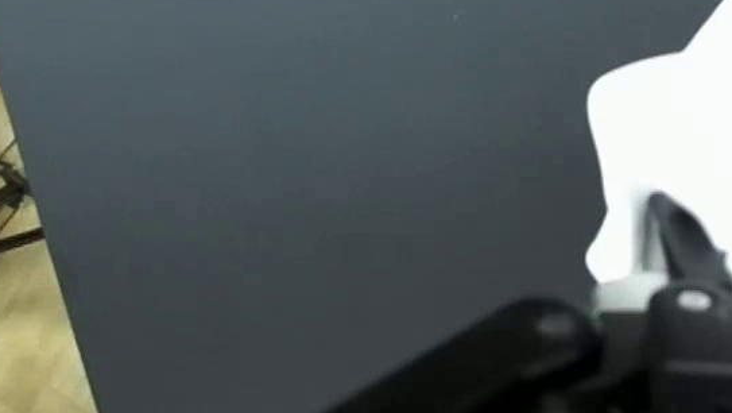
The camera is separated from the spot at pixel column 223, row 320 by 617 millimetres.
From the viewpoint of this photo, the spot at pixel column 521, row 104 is 505 millimetres away.
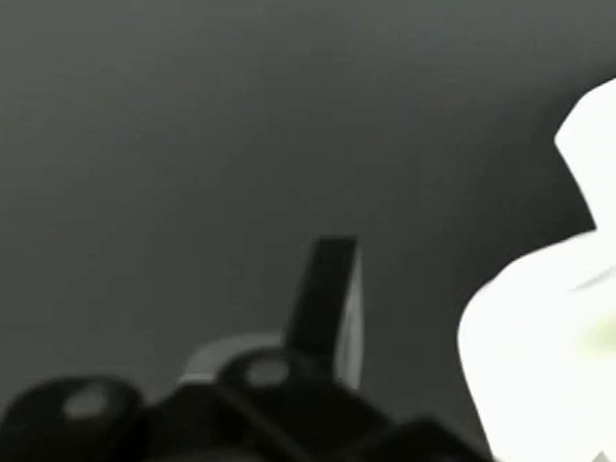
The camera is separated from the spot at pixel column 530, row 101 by 250 millimetres.
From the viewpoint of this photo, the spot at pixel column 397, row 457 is 94 millimetres away.
